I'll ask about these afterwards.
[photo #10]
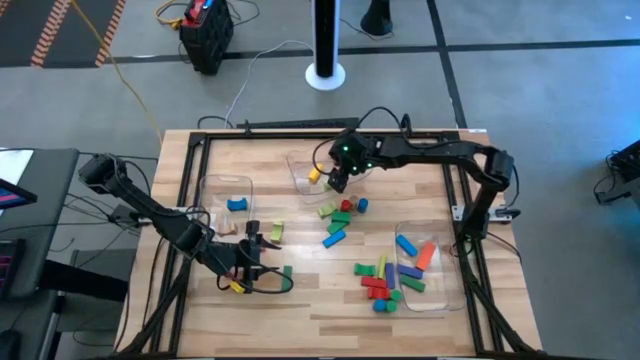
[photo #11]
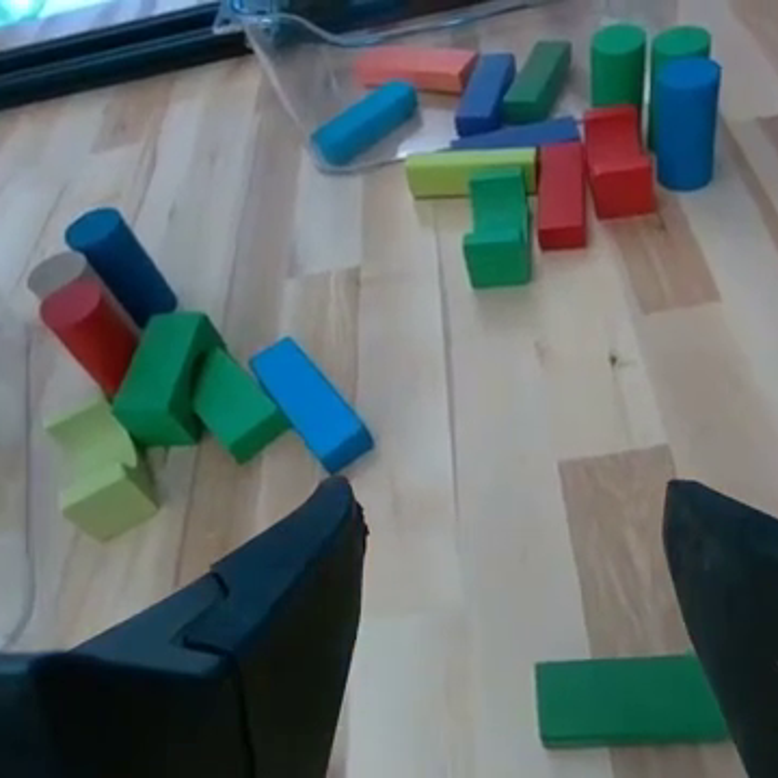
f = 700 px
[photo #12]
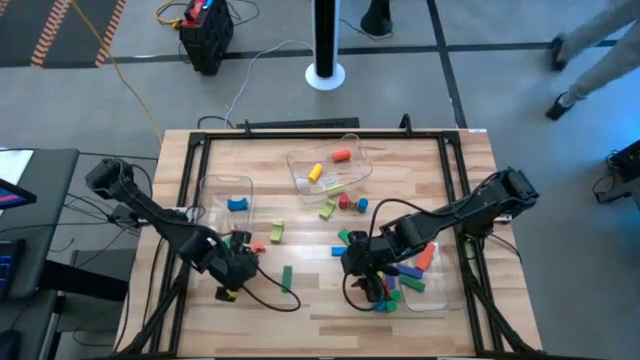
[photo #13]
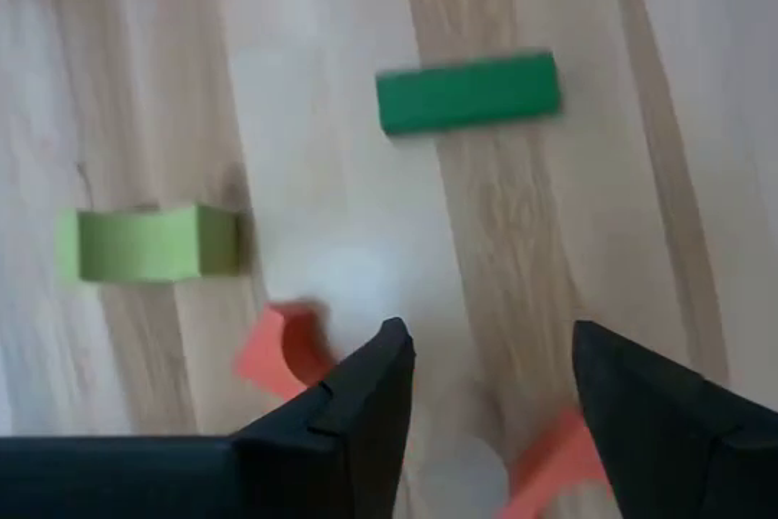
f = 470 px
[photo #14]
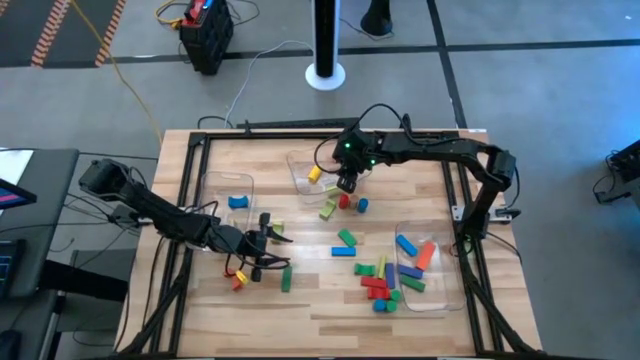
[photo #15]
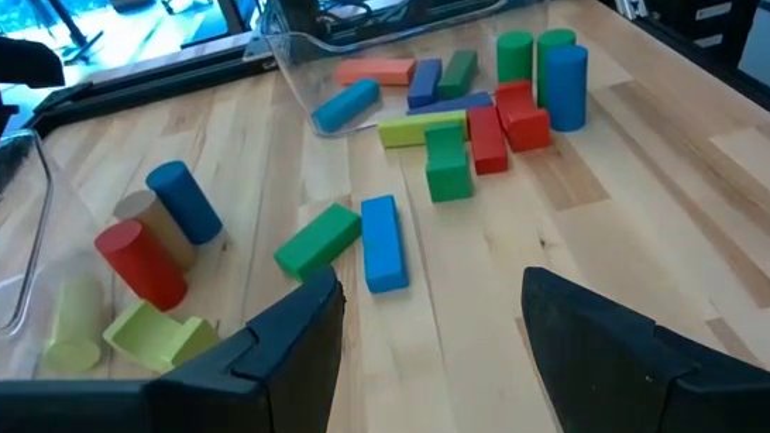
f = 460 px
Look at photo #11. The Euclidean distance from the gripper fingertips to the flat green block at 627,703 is 14 centimeters.
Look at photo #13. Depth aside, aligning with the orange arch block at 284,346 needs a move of 7 centimeters left and 4 centimeters down.
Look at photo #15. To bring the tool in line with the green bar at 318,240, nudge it left.
